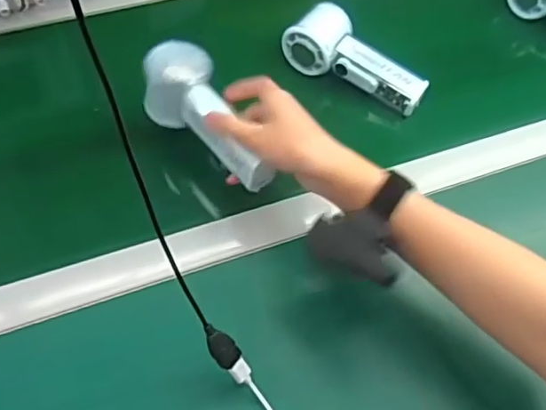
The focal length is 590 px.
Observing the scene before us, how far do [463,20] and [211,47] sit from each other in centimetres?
35.4

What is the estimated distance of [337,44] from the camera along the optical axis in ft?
2.027

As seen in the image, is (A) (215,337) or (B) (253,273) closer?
(A) (215,337)

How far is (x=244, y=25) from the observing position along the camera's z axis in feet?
2.774

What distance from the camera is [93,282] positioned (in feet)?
1.509

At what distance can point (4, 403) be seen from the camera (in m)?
0.439

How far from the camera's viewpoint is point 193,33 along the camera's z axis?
0.854 m

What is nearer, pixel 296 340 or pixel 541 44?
pixel 296 340

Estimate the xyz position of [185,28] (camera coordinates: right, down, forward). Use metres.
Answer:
(-0.124, -0.253, 0.849)

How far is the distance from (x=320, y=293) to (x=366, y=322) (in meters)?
0.044

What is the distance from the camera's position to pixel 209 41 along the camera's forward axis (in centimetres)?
85.9

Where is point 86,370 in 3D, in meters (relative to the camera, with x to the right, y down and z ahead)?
(-0.141, 0.126, 0.454)

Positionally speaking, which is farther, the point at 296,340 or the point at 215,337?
the point at 296,340

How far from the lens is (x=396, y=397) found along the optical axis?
0.452 metres

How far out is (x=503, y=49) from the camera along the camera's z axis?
0.751 metres

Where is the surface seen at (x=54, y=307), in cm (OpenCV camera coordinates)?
(-16.8, 7.9, 46.0)

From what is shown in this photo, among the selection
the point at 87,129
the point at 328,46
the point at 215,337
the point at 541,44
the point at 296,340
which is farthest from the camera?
the point at 87,129

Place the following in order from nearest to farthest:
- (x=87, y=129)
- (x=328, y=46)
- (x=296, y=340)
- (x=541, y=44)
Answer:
(x=296, y=340) → (x=328, y=46) → (x=541, y=44) → (x=87, y=129)

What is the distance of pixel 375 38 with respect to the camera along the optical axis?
2.681ft

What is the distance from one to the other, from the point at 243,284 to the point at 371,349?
0.116 meters

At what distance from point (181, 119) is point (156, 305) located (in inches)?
6.74

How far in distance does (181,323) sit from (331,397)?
133 millimetres

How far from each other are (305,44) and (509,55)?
1.000ft
